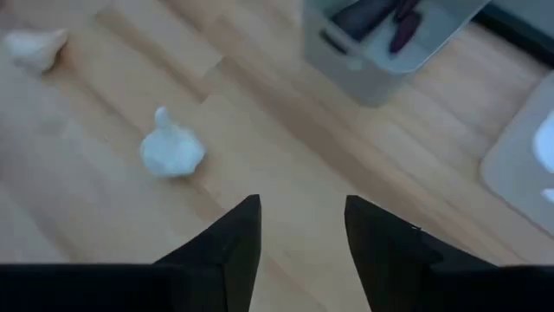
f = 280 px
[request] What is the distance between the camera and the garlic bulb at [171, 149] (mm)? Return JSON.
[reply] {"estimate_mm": 270}
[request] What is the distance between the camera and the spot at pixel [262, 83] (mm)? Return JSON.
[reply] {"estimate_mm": 336}
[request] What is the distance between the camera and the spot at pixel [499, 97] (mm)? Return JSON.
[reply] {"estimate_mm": 329}
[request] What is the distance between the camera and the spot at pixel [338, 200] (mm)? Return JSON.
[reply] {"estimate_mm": 295}
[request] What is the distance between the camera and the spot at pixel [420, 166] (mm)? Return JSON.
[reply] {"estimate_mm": 305}
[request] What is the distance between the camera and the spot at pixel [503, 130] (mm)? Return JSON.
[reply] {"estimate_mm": 316}
